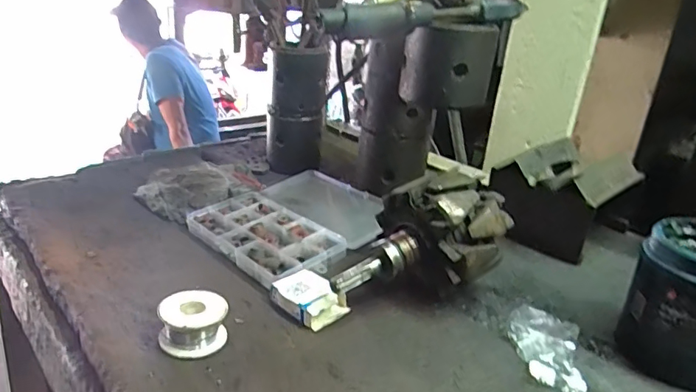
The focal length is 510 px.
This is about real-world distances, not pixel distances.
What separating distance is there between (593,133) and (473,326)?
748 mm

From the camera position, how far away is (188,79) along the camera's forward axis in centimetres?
206.1

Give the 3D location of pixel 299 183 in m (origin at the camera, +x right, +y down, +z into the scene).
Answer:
(-0.065, -0.017, 0.679)

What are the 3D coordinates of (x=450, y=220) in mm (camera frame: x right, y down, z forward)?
(84, 20, 427)

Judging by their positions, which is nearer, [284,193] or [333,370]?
[333,370]

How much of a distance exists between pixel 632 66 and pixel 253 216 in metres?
0.79

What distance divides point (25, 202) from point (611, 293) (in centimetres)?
65.7

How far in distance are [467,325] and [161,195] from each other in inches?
15.65

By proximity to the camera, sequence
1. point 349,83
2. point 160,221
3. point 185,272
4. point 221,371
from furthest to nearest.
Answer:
point 349,83, point 160,221, point 185,272, point 221,371

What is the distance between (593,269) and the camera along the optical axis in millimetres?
553

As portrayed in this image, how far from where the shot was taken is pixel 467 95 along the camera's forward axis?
0.53 meters

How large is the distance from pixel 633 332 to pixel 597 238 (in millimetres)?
225

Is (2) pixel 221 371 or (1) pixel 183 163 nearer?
(2) pixel 221 371

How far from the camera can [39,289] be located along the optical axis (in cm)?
48.6

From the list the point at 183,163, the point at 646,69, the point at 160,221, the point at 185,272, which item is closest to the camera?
the point at 185,272

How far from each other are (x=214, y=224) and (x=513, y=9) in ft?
1.29

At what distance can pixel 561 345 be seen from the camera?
1.382 feet

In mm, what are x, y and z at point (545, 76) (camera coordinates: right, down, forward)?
(298, -181, 801)

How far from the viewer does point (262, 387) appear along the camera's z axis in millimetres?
382

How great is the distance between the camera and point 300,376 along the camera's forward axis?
1.266ft

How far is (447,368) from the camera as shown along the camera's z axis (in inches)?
15.44

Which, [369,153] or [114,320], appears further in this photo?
[369,153]

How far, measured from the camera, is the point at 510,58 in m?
0.84
